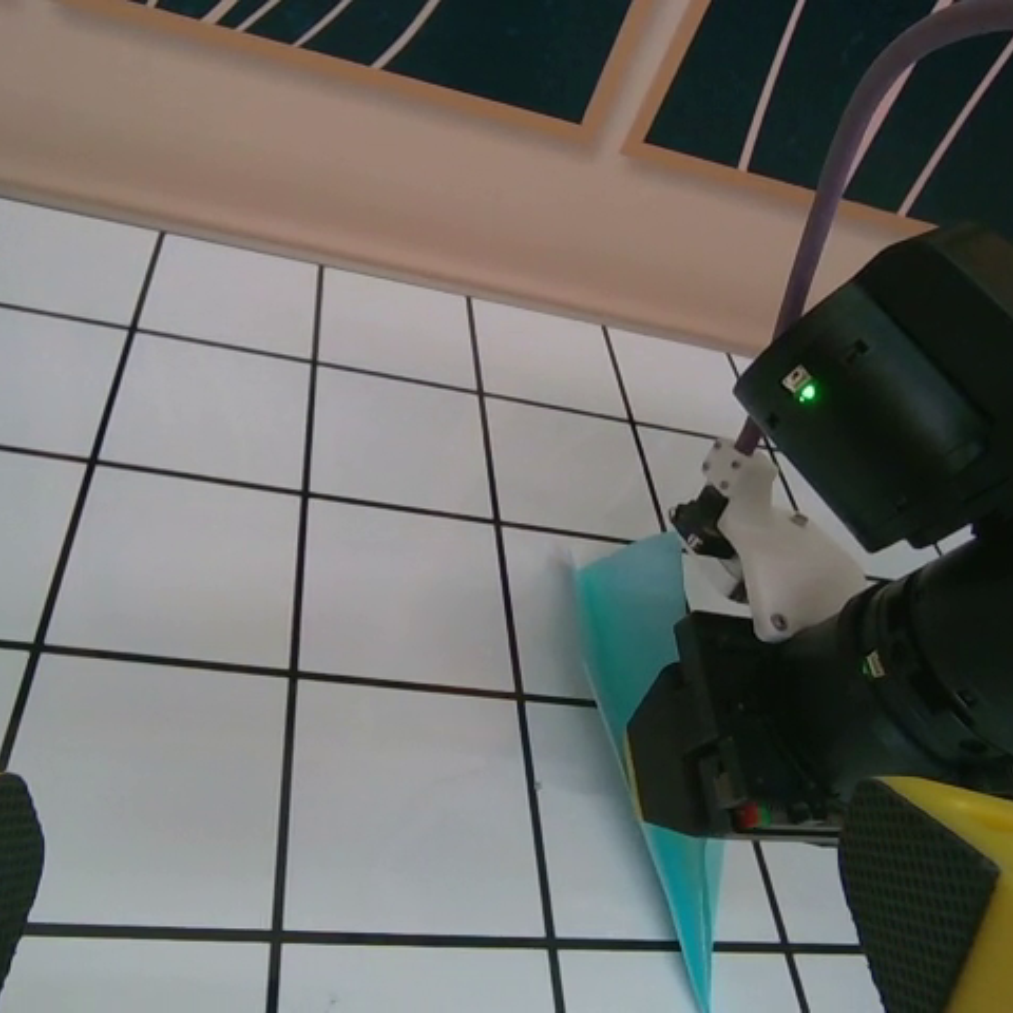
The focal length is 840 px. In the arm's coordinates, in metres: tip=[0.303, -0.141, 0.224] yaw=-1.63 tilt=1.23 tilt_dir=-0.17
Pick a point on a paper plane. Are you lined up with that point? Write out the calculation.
Paper plane: at (625, 634)
Spot straight below the gripper: below the image
Gap right in the image ≈ 0.145 m
Gap up in the image ≈ 0.177 m
Image right, in the arm's axes = (cos(yaw), sin(yaw)) = (cos(-1.63), sin(-1.63)) = (-0.059, -0.998)
Image up, in the arm's axes = (-sin(yaw), cos(yaw)) = (0.998, -0.059)
Move = gap right × image right + gap up × image up = 0.145 × (-0.059, -0.998) + 0.177 × (0.998, -0.059) = (0.168, -0.155) m
Goal = tip + move = (0.303, -0.141) + (0.168, -0.155) = (0.471, -0.296) m
Length of the move = √(0.168² + (-0.155)²) = 0.229 m
Lined up (within 0.02 m)? 0.229 ≥ 0.02, so no
